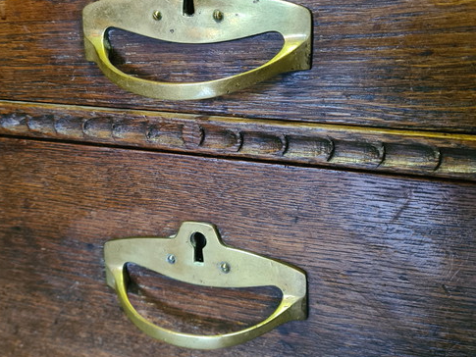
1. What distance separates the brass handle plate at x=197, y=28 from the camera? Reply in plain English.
It's roughly 17.2 in from the lens.
